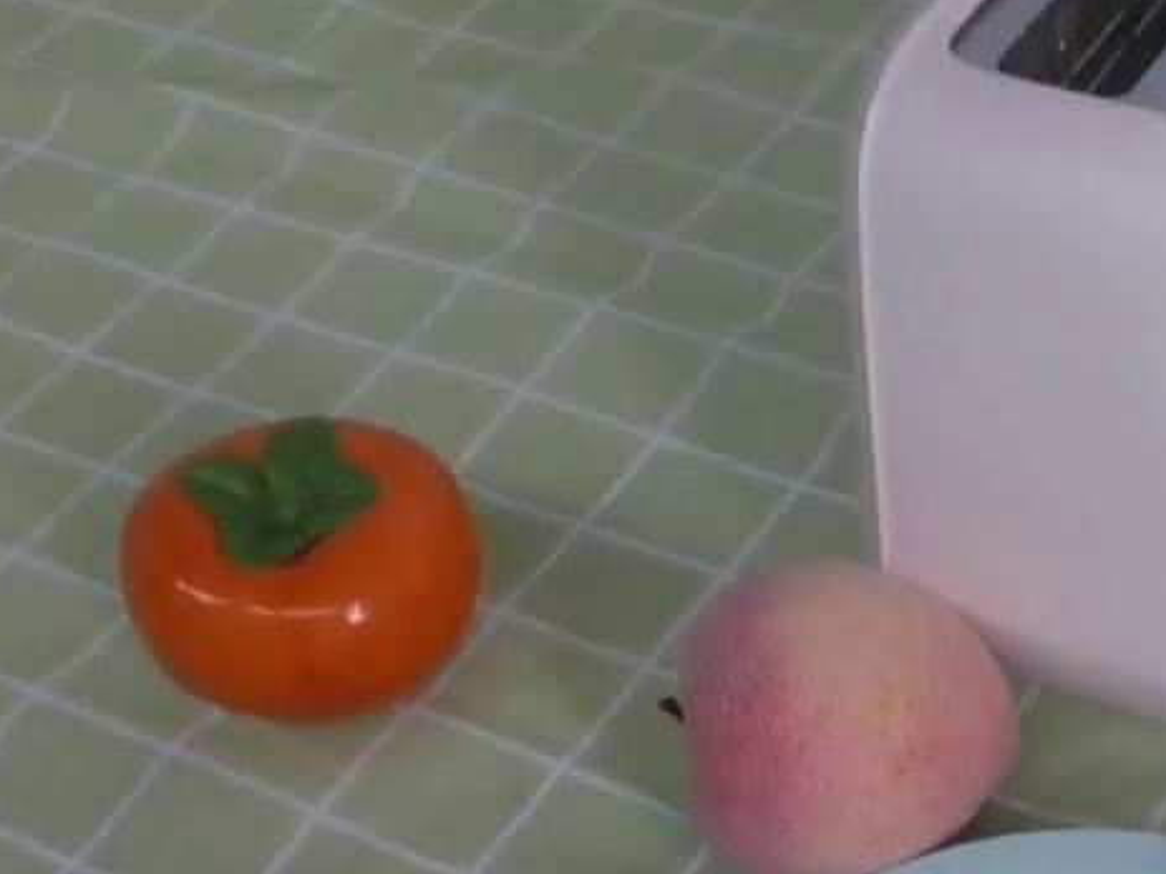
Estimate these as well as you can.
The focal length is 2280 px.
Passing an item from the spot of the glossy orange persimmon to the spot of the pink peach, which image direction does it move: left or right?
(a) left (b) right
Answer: (b) right
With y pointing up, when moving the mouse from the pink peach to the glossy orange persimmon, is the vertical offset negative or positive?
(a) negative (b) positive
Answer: (b) positive
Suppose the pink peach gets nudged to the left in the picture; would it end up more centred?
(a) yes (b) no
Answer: (a) yes
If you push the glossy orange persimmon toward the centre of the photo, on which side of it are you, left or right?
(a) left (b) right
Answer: (a) left
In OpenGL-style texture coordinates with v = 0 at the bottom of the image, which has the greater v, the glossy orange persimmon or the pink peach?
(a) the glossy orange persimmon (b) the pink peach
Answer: (a) the glossy orange persimmon
